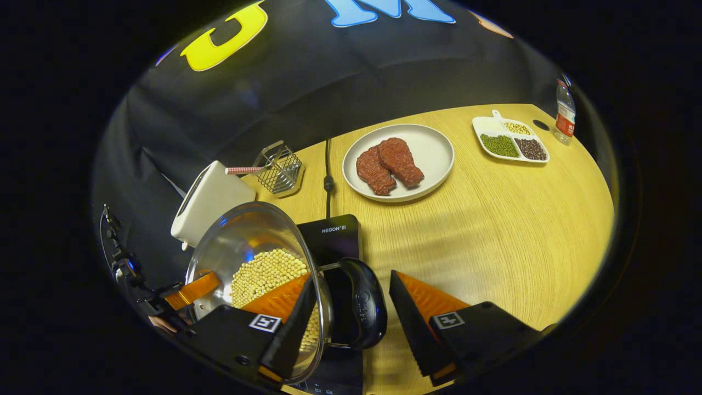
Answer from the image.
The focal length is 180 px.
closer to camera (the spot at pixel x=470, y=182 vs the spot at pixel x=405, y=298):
The spot at pixel x=405, y=298.
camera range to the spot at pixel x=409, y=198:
24.2cm.
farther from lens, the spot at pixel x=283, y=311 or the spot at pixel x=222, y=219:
The spot at pixel x=222, y=219.
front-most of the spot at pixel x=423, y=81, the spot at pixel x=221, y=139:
The spot at pixel x=423, y=81.
